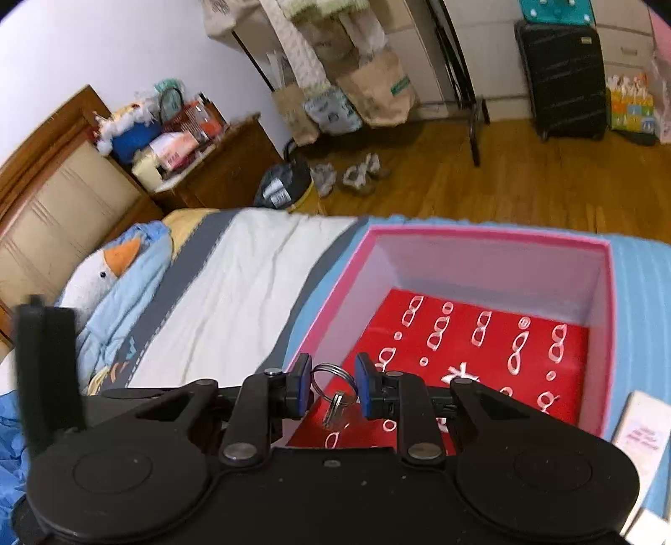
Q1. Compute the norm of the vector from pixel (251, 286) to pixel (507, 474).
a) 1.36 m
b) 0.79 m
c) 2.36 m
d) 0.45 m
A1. d

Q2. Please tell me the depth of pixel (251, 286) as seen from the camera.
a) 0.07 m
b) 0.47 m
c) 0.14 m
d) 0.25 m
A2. b

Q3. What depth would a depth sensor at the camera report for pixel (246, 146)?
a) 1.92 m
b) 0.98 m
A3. b

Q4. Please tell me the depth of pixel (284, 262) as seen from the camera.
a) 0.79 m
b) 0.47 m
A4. b

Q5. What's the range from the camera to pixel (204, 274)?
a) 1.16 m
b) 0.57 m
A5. b

